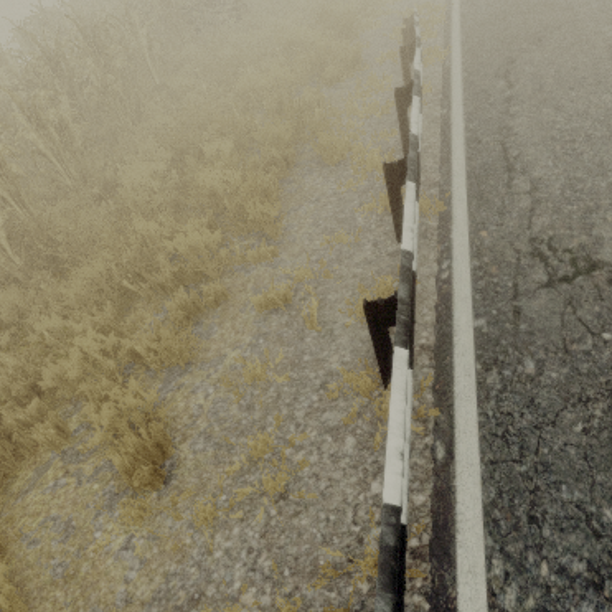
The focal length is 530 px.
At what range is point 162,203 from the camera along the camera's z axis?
780 centimetres

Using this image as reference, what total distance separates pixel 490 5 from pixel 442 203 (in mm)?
7728

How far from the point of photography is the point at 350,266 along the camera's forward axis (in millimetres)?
5705

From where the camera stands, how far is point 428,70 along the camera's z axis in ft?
30.9

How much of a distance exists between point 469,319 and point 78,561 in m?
3.47

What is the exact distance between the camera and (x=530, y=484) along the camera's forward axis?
3198mm

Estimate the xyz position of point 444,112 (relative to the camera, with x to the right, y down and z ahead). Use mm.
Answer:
(2129, -2924, 7767)

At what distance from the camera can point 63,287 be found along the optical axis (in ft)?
20.2

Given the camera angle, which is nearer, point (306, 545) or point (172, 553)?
point (306, 545)

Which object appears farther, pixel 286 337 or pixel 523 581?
pixel 286 337

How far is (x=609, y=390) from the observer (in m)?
3.46

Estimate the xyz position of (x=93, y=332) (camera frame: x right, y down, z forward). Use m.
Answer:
(-1.90, 0.24, 5.18)

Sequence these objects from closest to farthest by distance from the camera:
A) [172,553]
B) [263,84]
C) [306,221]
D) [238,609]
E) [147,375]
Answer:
[238,609], [172,553], [147,375], [306,221], [263,84]

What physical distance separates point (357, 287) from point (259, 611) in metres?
3.06

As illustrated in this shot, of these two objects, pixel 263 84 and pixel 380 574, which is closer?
pixel 380 574

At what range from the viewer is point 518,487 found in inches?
126

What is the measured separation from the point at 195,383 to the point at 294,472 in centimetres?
146

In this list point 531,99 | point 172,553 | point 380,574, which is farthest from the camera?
point 531,99

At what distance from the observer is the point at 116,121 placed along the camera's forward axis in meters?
10.4

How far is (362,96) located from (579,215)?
5.32m

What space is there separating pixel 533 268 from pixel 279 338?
8.14 feet

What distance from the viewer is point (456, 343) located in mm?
4270

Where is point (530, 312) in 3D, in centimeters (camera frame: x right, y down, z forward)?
(191, 6, 423)
